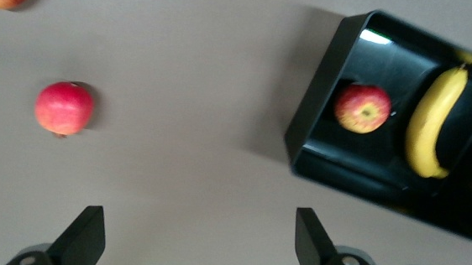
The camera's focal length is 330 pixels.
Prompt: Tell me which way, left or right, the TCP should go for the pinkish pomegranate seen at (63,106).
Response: left

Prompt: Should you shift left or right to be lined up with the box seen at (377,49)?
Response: right

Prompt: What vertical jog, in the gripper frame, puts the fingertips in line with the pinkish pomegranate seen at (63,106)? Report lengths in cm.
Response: 2.9 centimeters up

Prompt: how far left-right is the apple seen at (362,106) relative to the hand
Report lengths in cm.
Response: 21.3 centimeters right

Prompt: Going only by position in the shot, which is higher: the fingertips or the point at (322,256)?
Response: the fingertips

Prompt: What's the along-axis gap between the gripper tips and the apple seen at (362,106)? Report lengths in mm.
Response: 303 millimeters

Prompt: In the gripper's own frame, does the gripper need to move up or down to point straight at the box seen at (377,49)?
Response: up

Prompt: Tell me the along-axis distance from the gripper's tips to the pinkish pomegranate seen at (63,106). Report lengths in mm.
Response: 300 millimeters

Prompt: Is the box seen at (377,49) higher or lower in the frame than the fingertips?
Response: higher

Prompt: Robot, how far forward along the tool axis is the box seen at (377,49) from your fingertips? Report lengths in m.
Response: 0.353 meters

